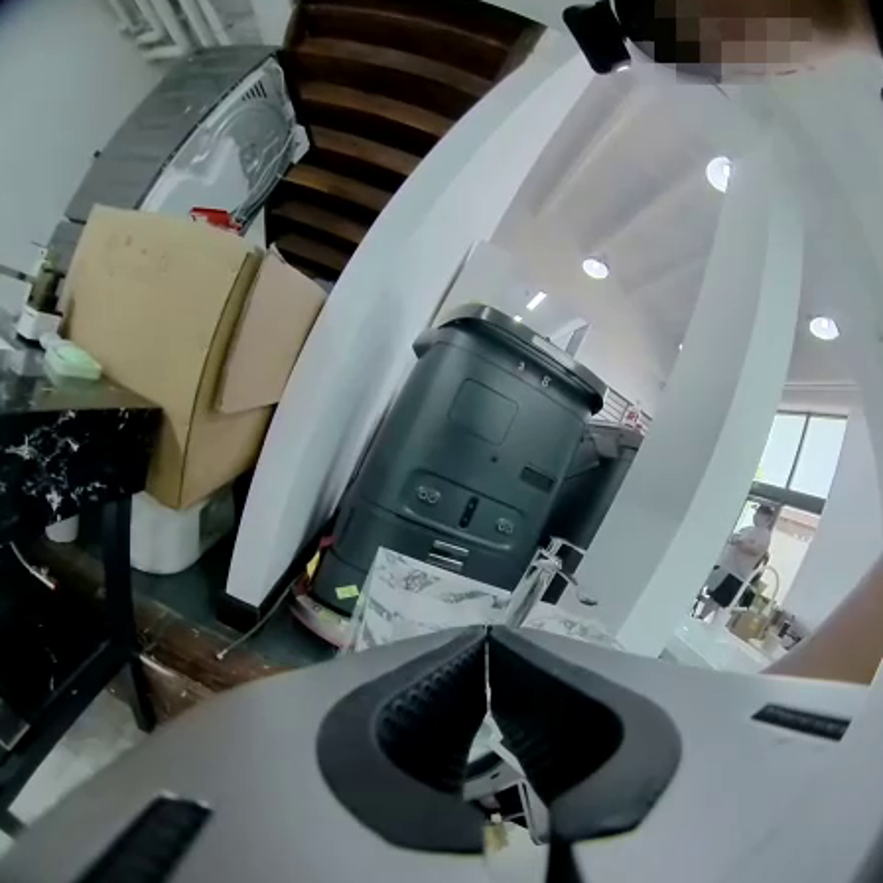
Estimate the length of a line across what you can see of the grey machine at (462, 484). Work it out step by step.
Actual size ~ 54.3 cm
Endpoints: (370, 441), (545, 524)
Size in the image = sqrt((545 - 370)**2 + (524 - 441)**2) = 194 px
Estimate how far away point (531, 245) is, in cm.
422.6
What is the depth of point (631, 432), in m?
1.023
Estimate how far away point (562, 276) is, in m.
4.537
